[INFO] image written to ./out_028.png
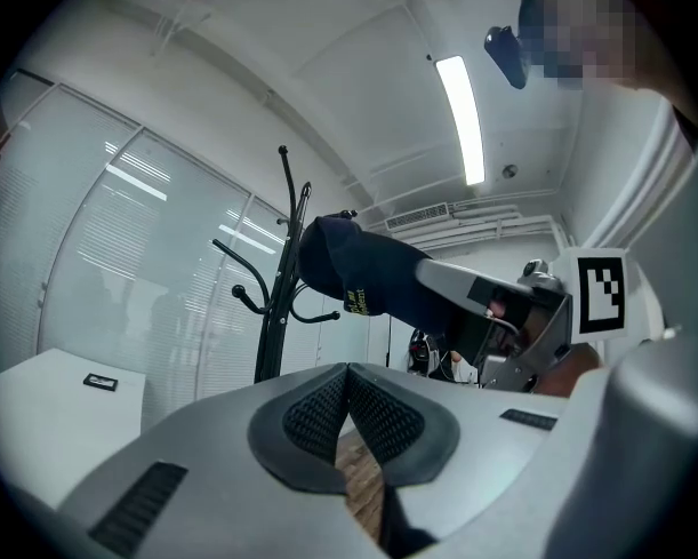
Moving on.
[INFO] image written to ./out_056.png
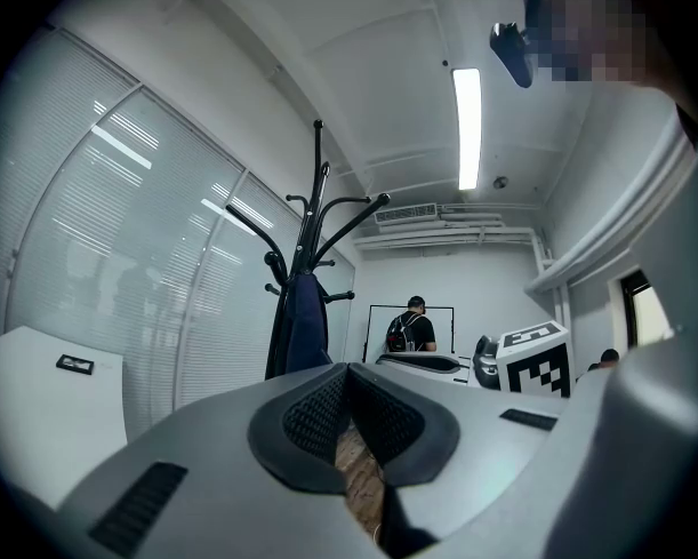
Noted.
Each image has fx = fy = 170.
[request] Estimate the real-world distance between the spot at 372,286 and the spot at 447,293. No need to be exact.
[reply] About 1.2 m.
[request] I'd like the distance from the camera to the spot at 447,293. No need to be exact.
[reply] Estimated at 2.3 m.
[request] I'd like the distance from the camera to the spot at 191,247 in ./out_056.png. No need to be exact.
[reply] Around 0.9 m.
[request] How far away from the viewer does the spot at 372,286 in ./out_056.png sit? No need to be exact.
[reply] Maybe 2.8 m.
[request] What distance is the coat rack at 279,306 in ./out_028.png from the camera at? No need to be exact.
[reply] The depth is 0.4 m.
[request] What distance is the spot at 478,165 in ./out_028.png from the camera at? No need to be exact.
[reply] The depth is 1.1 m.
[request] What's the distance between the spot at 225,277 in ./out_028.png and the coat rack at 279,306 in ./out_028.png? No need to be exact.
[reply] About 1.0 m.
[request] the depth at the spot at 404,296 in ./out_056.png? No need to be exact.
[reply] Maybe 2.6 m.
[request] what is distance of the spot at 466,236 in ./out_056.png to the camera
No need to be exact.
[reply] The spot at 466,236 in ./out_056.png sits about 2.2 m away.
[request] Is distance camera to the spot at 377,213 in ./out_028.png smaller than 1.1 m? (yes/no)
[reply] no
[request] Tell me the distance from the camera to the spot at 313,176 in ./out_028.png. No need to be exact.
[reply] It's roughly 1.9 m from the lens.
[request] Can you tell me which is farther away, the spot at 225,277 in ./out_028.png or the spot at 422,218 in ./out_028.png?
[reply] That would be the spot at 422,218 in ./out_028.png.
